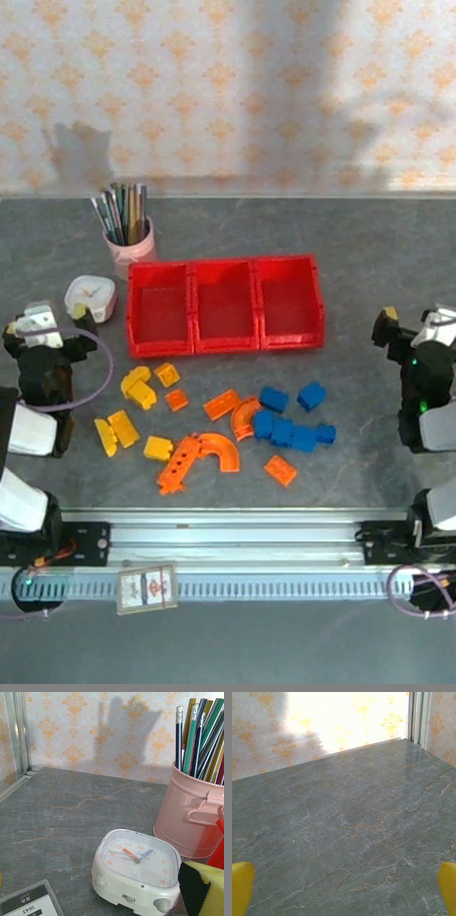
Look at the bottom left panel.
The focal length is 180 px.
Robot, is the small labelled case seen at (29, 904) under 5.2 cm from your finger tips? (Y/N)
N
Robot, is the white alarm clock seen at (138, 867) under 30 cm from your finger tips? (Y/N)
Y
